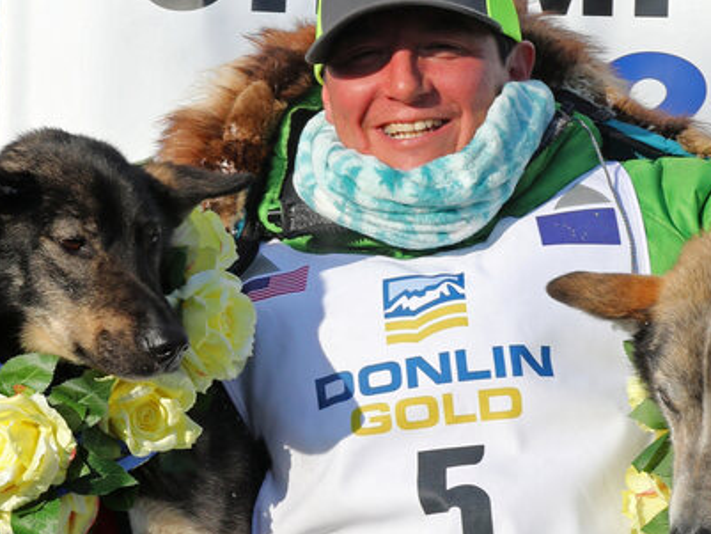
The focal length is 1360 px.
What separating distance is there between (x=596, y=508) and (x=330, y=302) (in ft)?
1.87

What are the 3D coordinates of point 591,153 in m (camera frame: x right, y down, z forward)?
(0.44, -0.21, 2.52)

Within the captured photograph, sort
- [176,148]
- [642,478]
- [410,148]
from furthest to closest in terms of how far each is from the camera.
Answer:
[176,148], [410,148], [642,478]

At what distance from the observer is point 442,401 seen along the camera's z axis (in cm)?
221

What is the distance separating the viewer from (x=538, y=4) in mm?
3709

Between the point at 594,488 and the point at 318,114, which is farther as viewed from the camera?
the point at 318,114

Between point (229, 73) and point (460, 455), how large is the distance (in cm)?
110

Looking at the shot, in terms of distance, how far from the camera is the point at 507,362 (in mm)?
2211

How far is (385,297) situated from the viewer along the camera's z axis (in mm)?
2326

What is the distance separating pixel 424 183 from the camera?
2.32m

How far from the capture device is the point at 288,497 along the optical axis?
2.28 metres

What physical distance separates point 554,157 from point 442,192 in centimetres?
29

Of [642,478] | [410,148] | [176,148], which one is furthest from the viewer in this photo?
[176,148]

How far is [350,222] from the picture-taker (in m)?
2.41

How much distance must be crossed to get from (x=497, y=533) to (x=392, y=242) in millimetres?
558

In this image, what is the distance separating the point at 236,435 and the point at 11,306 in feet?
1.46

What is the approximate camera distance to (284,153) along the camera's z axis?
2716 millimetres

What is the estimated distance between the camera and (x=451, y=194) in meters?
2.33

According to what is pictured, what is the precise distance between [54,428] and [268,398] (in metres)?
0.44

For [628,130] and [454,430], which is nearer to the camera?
[454,430]

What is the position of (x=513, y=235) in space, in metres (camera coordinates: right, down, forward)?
(0.28, -0.06, 2.37)

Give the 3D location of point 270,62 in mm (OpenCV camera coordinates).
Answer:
(-178, -428, 2851)
